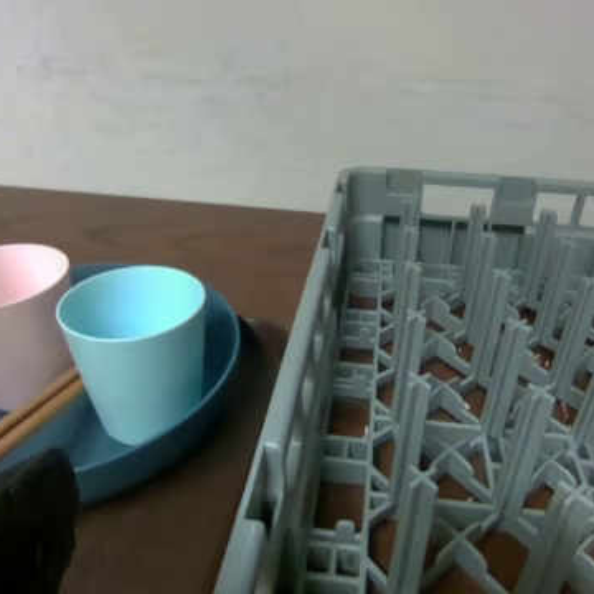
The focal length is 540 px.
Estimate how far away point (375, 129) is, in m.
0.56
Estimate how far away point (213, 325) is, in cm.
35.0
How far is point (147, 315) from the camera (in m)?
0.32
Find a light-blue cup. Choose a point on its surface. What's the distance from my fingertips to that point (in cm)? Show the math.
Where the fingertips would meet: pixel (327, 491), depth: about 9.5 cm
Light-blue cup: pixel (132, 311), depth: about 31.4 cm
Ahead = object depth - fingertip depth = 31.4 - 9.5 = 21.9 cm
Right of the fingertips: about -11.5 cm
Down from the fingertips: about -2.5 cm
Total distance = sqrt(ahead^2 + right^2 + down^2) = sqrt(21.9^2 + (-11.5)^2 + (-2.5)^2) = 24.9 cm
